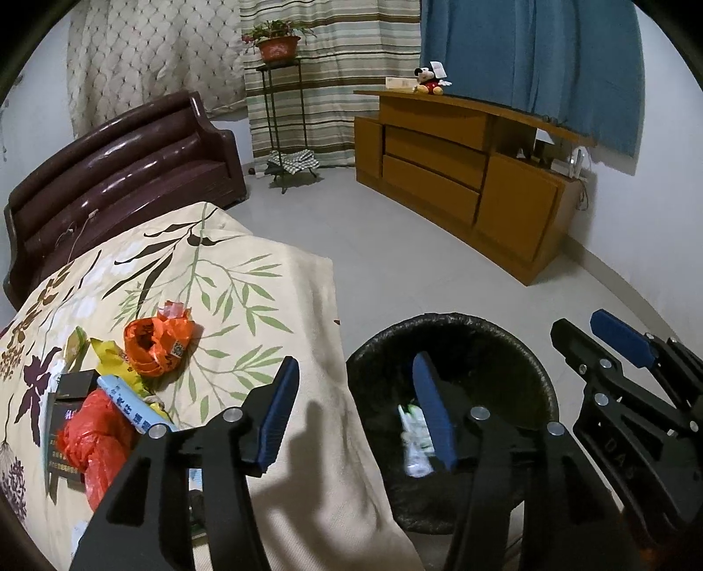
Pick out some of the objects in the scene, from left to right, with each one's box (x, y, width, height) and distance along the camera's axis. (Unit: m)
- orange plastic wrapper: [124, 301, 70, 76]; 0.137 m
- black metal plant stand: [256, 58, 61, 136]; 1.774 m
- black trash bin: [347, 313, 211, 221]; 0.296 m
- brown wooden cabinet: [355, 91, 238, 194]; 1.089 m
- mickey mouse plush toy: [414, 61, 38, 34]; 1.049 m

